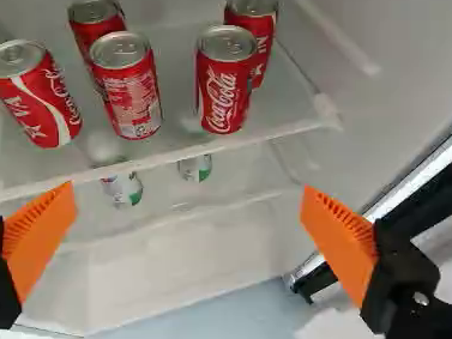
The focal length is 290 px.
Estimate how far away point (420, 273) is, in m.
0.108
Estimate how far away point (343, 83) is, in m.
0.310
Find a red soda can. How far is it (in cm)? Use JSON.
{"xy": [226, 49], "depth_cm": 24.9}
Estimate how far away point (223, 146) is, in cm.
30.4
